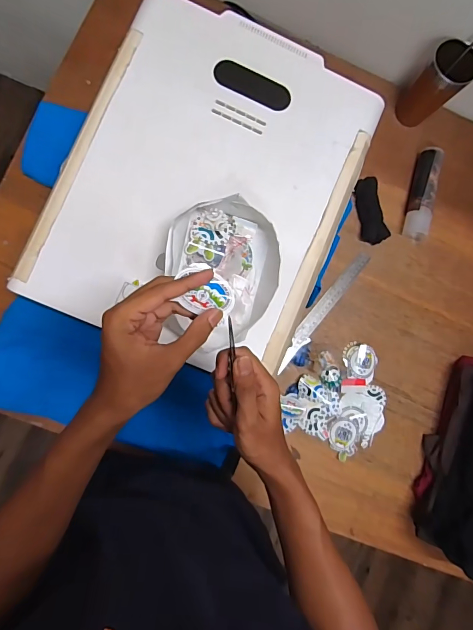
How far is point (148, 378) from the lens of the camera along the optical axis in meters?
0.322

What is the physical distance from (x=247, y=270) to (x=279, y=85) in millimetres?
291

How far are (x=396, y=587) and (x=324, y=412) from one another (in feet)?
4.224

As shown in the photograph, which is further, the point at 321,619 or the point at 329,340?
the point at 329,340

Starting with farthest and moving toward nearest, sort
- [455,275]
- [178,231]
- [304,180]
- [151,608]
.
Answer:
[455,275] > [304,180] > [178,231] > [151,608]

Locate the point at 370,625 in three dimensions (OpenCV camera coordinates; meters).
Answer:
(0.134, 0.311, 0.375)

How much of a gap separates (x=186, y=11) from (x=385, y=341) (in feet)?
2.139

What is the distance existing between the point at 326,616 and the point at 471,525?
402 mm

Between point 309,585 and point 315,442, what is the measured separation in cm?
35.4

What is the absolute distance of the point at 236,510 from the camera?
45.7 cm

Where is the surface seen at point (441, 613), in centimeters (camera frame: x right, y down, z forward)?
(81.8, 119.5, 150.0)

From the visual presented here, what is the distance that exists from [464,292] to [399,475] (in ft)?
1.285

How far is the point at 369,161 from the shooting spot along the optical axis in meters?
0.782

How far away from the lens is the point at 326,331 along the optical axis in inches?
28.71

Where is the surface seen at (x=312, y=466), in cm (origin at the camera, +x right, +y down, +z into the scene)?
(14.6, 29.2, 71.9)

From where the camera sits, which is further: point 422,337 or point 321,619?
point 422,337

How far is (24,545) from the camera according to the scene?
1.063 ft

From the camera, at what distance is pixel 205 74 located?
55.9 centimetres

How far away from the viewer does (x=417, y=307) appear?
757 millimetres

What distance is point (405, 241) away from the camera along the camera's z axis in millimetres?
756

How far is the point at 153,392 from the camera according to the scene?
0.327 m

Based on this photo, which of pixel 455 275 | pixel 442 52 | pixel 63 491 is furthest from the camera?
pixel 455 275

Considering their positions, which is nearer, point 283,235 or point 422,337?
point 283,235
